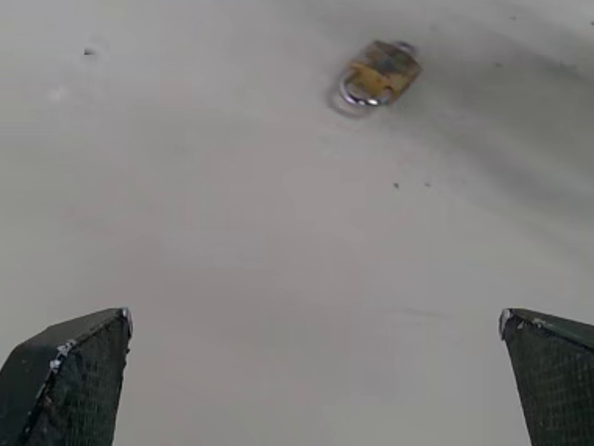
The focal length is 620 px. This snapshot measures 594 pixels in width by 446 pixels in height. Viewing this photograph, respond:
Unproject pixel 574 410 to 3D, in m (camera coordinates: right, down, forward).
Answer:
(0.036, 0.025, 0.080)

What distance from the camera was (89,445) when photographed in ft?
0.25

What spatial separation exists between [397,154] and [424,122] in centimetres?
1.9

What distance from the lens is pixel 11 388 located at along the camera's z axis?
6.5 centimetres

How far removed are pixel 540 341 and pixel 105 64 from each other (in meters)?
0.17

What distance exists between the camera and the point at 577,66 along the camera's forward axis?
0.949 ft

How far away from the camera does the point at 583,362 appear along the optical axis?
0.259ft

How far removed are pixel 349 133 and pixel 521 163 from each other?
2.55 inches

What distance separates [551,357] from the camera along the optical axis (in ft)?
0.29

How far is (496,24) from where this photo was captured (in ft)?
0.96

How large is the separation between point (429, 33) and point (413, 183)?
0.293ft

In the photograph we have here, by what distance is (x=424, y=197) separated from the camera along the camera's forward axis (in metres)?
0.21

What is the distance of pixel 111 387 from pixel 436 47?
0.728 feet

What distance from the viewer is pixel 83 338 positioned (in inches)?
2.98

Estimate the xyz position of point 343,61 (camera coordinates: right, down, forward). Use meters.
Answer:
(0.018, -0.063, 0.249)

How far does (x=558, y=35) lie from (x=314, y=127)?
15.1 centimetres

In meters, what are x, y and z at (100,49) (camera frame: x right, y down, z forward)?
(-0.069, -0.061, 0.218)

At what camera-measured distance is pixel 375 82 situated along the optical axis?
0.812ft
